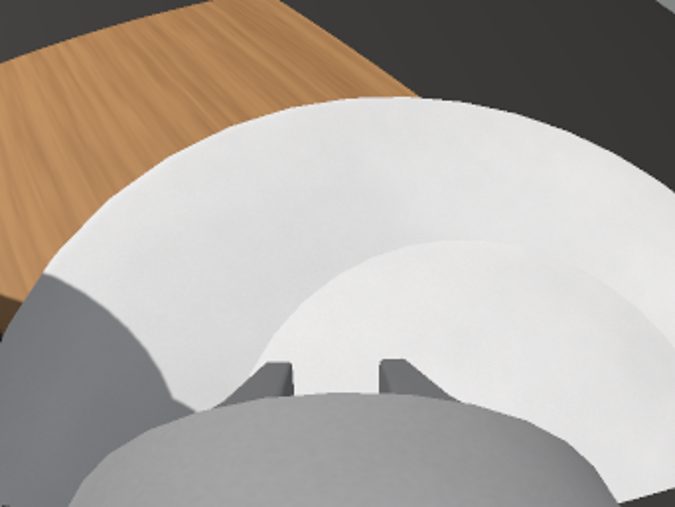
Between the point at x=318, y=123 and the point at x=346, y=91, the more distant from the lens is the point at x=346, y=91.
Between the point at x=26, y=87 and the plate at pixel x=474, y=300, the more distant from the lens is the point at x=26, y=87.
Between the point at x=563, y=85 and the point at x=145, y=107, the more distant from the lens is the point at x=563, y=85.
